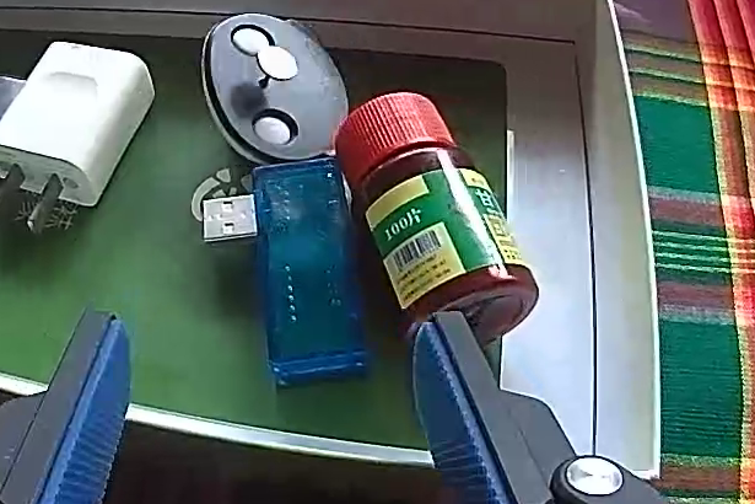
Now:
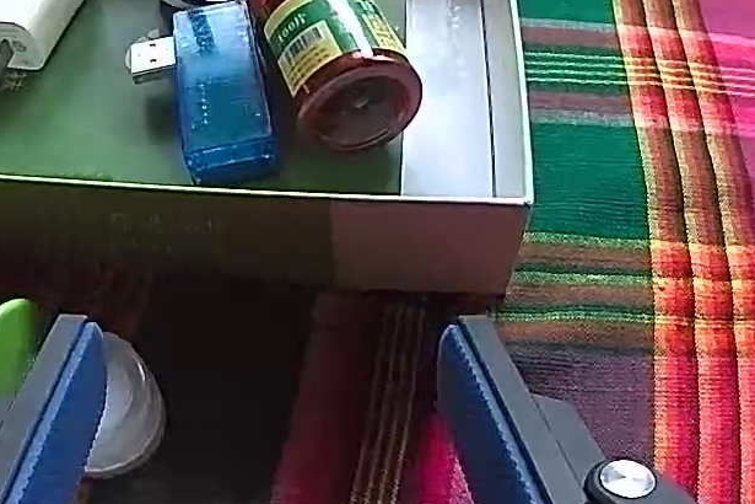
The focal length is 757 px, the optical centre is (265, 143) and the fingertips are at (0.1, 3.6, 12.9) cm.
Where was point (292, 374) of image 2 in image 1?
out of view
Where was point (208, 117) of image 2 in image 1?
[295, 313]
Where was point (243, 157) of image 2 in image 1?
[333, 366]
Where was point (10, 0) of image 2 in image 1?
[60, 125]
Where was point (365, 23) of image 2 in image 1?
[488, 227]
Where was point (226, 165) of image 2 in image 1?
[314, 372]
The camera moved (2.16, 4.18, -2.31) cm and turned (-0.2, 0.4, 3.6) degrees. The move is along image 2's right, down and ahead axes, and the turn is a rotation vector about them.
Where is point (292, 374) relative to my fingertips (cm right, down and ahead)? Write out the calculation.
Match in image 1: out of view, so can't triangulate
Depth ≈ 15.4 cm
Right of the camera ≈ 0.6 cm
Down from the camera ≈ 4.9 cm
From the fingertips = (right, down, depth) − fingertips = (0.6, 4.9, 15.4) − (0.1, 3.6, 12.9) = (0.5, 1.3, 2.5) cm
If I closed now, would that point be between the fingertips? no
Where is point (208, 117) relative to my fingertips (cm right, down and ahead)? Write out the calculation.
Match in image 1: (295, 313)
Lens distortion: small
Without the rotation = (295, 313) rotated by (0.2, -0.4, -3.6) degrees = (300, 308)
Shift in y = 308 − 117 = 191 px
Pixels from centre = 308 − 143 = 165 px
Depth = (focal length × move down − pixels from centre × move ahead) ÷ shift = (757 × 4.18 − 165 × (-2.31)) ÷ 191 = (3164.26 − (-381.15)) ÷ 191 = 3545.41 ÷ 191 = 18.6 cm
Right of the camera = (x − centre x) × depth ÷ focal length = (208 − 265) × 18.6 ÷ 757 = -1.4 cm
Down from the camera = (y − centre y) × depth ÷ focal length = (117 − 143) × 18.6 ÷ 757 = -0.6 cm
From the fingertips = (right, down, depth) − fingertips = (-1.4, -0.6, 18.6) − (0.1, 3.6, 12.9) = (-1.5, -4.2, 5.7) cm
If I closed now, would that point be between the fingertips? no
